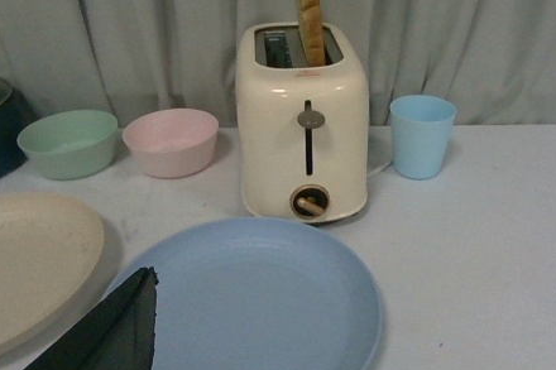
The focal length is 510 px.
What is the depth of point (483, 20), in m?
0.64
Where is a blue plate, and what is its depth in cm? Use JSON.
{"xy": [269, 315], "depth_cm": 42.7}
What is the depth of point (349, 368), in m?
0.37
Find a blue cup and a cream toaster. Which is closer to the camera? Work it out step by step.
Blue cup: pixel (427, 144), depth: about 58.8 cm
Cream toaster: pixel (303, 114), depth: about 45.4 cm
Comparison: 45.4 < 58.8
Closer: cream toaster
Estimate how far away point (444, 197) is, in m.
0.58
